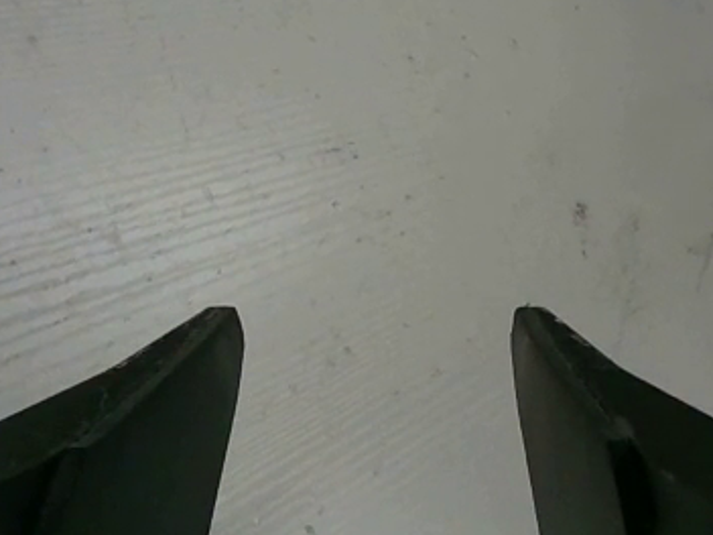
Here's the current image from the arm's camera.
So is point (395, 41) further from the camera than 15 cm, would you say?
yes
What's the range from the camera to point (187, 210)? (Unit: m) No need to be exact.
0.25
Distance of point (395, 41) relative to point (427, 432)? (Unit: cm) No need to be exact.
15
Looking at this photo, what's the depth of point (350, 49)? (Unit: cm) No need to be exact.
30
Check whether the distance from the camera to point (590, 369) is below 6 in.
yes
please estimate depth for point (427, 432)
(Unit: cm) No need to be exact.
27
